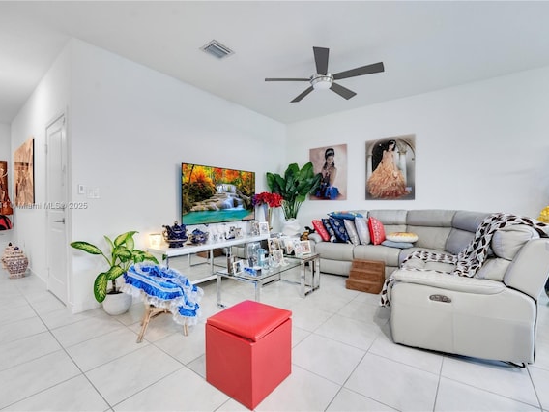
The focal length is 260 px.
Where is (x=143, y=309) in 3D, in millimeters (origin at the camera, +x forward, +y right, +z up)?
(2782, -1406, -1113)

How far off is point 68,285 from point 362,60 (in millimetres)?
4175

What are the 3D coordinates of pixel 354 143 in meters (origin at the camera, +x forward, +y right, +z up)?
(4.83, 1.47, 1.16)

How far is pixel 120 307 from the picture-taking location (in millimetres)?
2582

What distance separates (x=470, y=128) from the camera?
3823mm

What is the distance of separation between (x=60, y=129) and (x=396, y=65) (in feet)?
13.3

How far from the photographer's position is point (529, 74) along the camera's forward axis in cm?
342

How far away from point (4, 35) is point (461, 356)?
4.98 meters

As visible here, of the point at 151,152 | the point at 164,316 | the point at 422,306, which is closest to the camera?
the point at 422,306

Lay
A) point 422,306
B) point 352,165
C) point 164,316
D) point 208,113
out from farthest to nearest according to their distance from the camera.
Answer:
point 352,165 → point 208,113 → point 164,316 → point 422,306

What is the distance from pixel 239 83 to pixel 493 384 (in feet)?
13.1

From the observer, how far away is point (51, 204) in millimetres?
3187

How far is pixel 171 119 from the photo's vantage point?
137 inches

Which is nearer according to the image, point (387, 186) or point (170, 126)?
point (170, 126)

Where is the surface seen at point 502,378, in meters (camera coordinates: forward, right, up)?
(1.65, 1.43, -1.08)

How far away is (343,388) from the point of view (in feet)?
5.14

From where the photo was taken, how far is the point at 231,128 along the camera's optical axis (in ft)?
14.5

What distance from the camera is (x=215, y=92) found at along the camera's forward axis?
3992mm

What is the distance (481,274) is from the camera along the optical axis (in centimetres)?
191

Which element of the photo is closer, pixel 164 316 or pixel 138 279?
pixel 138 279

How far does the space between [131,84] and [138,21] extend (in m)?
0.83

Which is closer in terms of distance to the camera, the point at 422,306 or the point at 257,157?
the point at 422,306

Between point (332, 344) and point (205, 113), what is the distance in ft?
11.4
